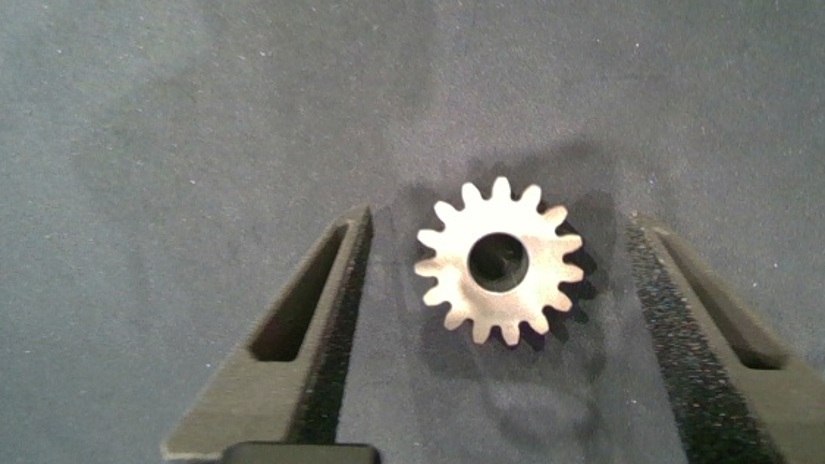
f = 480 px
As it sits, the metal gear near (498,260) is 2.7 cm tall.
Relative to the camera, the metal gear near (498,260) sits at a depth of 13.7 cm.
